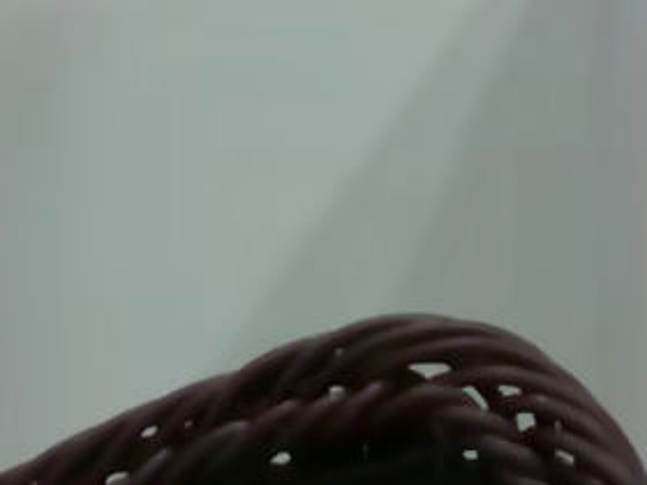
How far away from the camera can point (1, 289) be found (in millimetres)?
1097

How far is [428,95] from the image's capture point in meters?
1.193

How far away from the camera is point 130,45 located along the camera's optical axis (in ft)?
3.798

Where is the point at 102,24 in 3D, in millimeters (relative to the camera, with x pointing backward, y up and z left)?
(-1158, 179, 181)

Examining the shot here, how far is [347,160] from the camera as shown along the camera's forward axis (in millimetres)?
1166

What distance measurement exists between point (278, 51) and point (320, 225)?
15.3 cm

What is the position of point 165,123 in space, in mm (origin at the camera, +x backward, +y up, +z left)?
(-1149, 97, 129)

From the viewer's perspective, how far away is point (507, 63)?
3.987 feet

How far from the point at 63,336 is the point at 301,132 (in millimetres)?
256

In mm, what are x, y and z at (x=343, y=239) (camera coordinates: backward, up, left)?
(-1145, 3, -16)

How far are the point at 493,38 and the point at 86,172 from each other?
1.214 feet

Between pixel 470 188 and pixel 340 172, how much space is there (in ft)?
0.367

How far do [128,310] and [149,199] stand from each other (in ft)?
0.305

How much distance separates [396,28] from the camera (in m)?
1.201

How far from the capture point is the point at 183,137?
3.767 ft

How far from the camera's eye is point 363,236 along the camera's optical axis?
114.8cm

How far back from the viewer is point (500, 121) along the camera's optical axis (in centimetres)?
120.1
